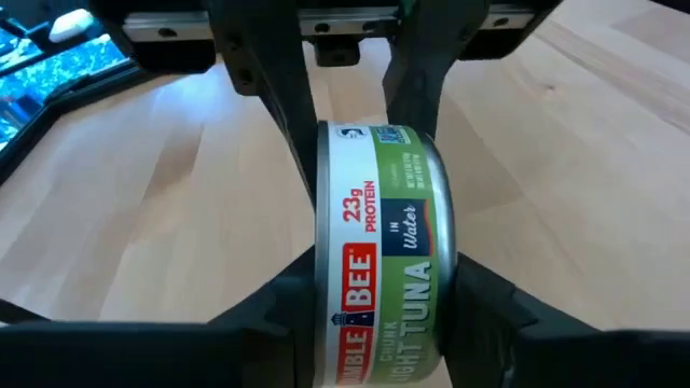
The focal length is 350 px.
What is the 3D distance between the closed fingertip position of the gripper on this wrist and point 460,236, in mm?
95

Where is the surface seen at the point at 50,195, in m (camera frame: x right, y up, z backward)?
(-0.322, 0.002, -0.373)

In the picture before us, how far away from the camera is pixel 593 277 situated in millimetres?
154

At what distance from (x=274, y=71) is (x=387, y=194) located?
6.2 cm

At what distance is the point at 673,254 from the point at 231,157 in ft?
0.998

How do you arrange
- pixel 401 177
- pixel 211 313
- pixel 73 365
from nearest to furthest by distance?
pixel 73 365 → pixel 401 177 → pixel 211 313

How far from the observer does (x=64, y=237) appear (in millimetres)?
311

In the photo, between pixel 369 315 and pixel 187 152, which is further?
pixel 187 152

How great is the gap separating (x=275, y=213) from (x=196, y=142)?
0.163 m

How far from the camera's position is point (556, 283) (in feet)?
0.516

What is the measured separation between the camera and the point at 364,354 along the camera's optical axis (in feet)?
0.281

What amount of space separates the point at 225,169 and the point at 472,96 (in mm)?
214

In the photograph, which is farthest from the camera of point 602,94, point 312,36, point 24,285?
point 24,285

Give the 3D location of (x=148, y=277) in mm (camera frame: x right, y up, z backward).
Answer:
(-141, -56, -244)

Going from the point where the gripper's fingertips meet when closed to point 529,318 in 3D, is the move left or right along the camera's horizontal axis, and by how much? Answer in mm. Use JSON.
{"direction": "right", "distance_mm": 22}

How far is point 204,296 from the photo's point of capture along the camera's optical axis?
217 millimetres

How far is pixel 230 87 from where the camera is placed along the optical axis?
1.387 feet

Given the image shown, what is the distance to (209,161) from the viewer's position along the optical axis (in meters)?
0.323

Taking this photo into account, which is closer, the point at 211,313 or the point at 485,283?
the point at 485,283

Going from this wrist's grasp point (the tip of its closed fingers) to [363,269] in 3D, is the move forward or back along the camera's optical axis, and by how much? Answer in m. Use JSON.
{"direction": "back", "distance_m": 0.028}

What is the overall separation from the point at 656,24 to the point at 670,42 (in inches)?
1.23

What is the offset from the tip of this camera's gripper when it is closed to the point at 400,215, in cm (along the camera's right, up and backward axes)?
(0.3, 1.5, 2.5)

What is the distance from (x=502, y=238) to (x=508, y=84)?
5.74 inches

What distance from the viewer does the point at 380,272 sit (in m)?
0.082

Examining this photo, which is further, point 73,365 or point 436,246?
point 436,246

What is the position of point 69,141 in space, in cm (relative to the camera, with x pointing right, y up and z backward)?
(-36.9, 7.4, -45.8)

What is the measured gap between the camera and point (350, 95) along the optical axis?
0.328 metres
